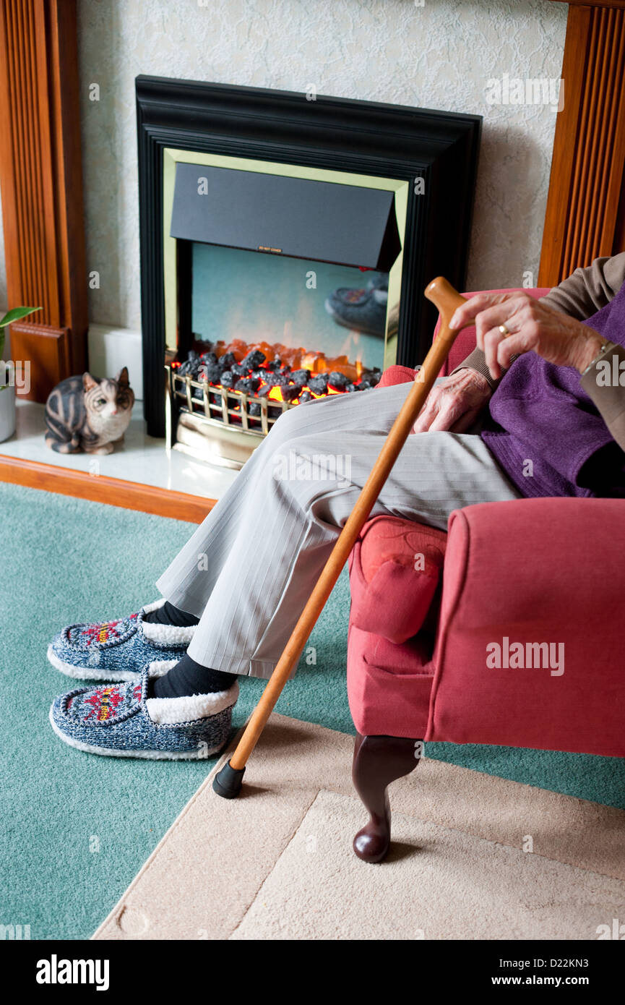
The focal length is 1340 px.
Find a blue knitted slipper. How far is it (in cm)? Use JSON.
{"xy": [144, 721], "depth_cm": 196.7}
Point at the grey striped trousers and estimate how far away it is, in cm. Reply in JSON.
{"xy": [311, 517], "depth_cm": 182.8}
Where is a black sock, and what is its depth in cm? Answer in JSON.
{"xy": [191, 680], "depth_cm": 194.9}
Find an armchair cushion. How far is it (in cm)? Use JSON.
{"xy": [395, 576], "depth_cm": 165.9}
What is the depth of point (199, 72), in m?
2.74
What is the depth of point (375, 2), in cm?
253.4
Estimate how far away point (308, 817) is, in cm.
189.8
